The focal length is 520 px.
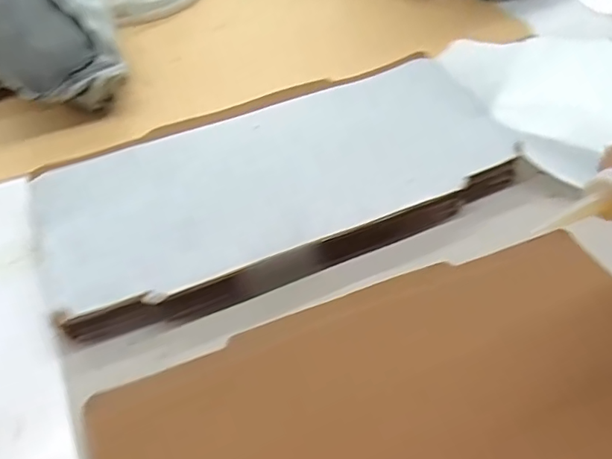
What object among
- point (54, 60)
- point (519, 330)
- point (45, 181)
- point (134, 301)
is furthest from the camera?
point (519, 330)

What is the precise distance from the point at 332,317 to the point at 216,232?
0.26m

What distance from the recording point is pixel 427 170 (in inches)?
19.18

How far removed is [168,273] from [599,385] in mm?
430

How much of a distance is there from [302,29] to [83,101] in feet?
1.04

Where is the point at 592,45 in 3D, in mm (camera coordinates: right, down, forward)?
(324, -209, 612)

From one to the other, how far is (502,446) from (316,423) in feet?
0.66

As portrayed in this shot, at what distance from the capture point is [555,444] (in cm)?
54.9

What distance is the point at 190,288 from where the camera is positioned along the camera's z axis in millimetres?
409

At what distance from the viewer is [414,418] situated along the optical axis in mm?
611

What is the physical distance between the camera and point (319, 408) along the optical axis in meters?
0.62

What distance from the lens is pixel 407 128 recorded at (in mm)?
504

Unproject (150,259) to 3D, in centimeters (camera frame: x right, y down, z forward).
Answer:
(-12.5, 2.4, 41.0)

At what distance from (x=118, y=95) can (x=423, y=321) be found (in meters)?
0.43

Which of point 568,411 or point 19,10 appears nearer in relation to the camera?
point 19,10

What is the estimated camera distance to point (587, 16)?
2.265 feet

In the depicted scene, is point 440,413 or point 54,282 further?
point 440,413

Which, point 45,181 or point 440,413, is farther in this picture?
point 440,413

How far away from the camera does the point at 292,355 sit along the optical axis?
631 mm

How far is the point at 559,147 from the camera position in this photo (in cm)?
49.1

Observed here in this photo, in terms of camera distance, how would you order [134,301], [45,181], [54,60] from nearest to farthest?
[134,301] < [45,181] < [54,60]

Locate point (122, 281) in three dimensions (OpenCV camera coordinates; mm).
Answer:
(-144, 41, 400)

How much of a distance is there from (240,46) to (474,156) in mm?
352
